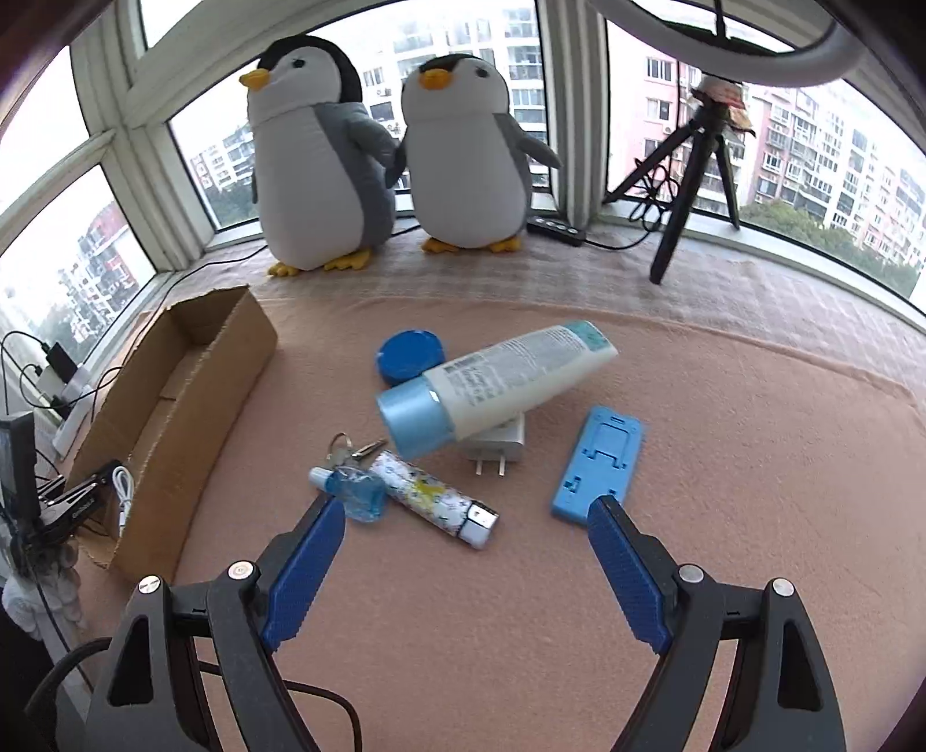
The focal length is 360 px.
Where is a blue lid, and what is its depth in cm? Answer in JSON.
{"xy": [412, 351], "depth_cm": 25.8}
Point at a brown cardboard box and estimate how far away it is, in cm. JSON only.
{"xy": [159, 390], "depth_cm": 29.5}
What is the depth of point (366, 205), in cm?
33.2
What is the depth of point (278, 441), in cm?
24.3
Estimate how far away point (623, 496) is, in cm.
18.1
